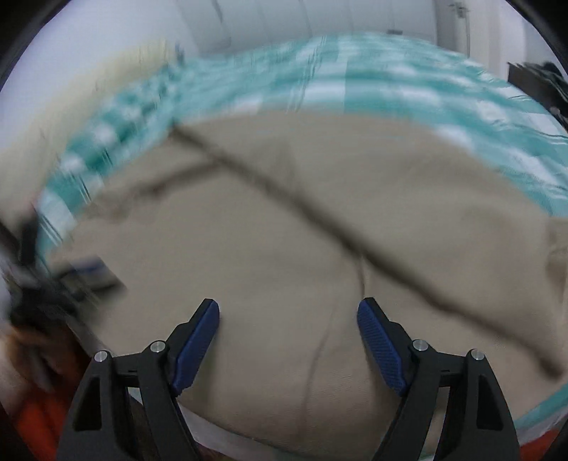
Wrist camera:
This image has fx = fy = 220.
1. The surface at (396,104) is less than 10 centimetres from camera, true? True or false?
False
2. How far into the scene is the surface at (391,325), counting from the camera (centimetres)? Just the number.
8.5
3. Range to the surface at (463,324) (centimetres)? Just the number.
8.8
